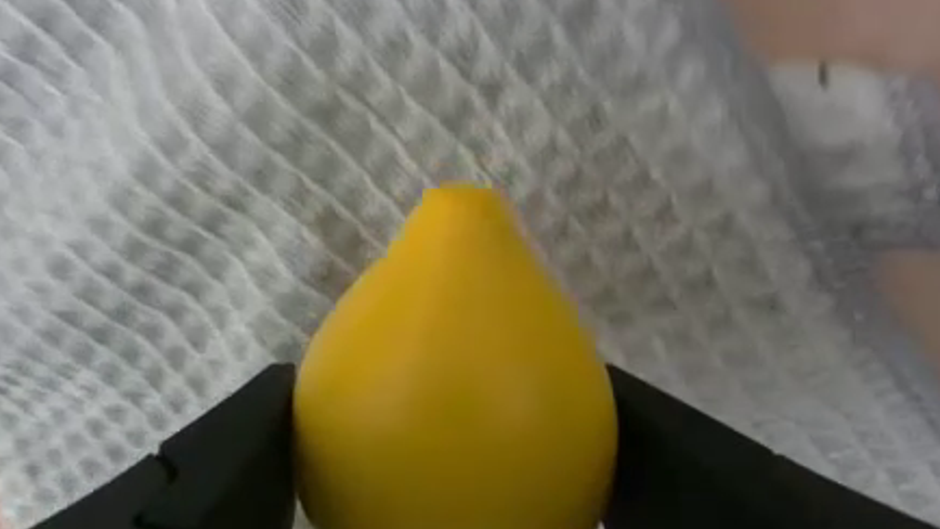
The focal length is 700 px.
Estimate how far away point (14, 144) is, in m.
0.128
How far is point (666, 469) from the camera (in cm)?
7.9
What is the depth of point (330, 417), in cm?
8.8
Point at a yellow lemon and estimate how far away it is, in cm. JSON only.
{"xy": [453, 406], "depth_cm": 8.3}
